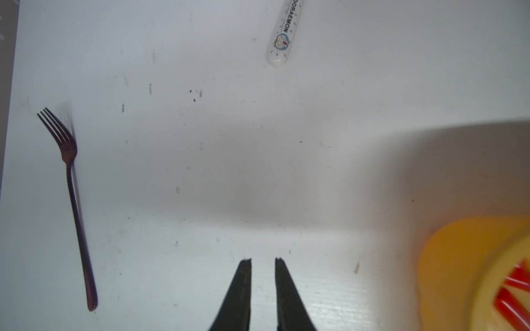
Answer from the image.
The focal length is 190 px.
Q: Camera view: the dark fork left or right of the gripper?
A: left
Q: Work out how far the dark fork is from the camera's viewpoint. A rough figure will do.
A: 23 centimeters
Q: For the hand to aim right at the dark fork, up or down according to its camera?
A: up
